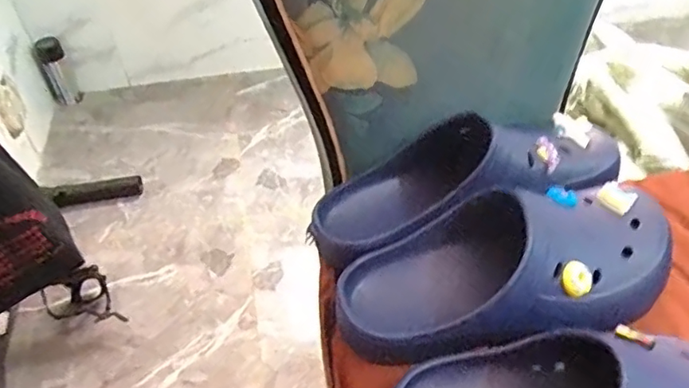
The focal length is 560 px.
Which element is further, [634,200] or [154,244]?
[154,244]

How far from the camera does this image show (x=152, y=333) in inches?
45.54

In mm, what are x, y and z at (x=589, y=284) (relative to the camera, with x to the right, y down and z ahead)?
(185, 68, 415)

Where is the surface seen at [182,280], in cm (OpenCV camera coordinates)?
(-34.7, 18.5, 123.2)

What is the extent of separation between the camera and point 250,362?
1.109 metres

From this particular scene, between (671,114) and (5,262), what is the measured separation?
3.439 feet

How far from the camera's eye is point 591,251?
1.429 ft

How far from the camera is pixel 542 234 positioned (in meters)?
0.414

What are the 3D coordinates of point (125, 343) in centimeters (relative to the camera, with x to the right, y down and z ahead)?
(-42.8, 29.3, 113.0)

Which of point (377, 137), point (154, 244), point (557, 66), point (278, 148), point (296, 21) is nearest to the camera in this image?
point (296, 21)

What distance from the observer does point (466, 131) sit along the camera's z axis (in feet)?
1.806

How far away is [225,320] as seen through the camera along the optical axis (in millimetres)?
1181

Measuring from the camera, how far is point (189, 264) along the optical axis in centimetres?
127.0

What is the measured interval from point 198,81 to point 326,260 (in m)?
1.408

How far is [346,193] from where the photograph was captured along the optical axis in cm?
53.5

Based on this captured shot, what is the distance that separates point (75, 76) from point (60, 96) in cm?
14.0

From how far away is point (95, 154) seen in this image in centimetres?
163.8

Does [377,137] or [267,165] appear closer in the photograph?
[377,137]

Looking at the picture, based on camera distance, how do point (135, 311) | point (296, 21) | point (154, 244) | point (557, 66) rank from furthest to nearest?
point (154, 244), point (135, 311), point (557, 66), point (296, 21)

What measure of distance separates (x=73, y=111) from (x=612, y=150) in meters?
1.527

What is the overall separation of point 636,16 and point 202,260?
5.638 feet

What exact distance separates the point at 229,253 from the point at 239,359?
0.252m

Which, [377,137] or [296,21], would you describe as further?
[377,137]
